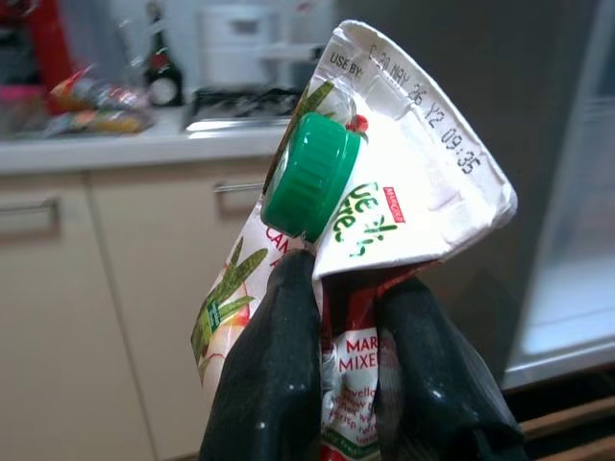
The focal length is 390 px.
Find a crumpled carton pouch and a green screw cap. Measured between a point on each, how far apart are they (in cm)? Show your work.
Crumpled carton pouch: pixel (384, 206), depth ≈ 7.6 cm
Green screw cap: pixel (312, 177), depth ≈ 8.1 cm
Offset across the image ≈ 1.5 cm
Depth offset = 8.1 - 7.6 = 0.5 cm
Straight-line distance = √(offset across the image² + depth offset²) = √(1.5² + 0.5²) = 1.6 cm
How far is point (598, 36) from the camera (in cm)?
20.7
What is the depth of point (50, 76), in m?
0.837
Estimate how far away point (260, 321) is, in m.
0.065
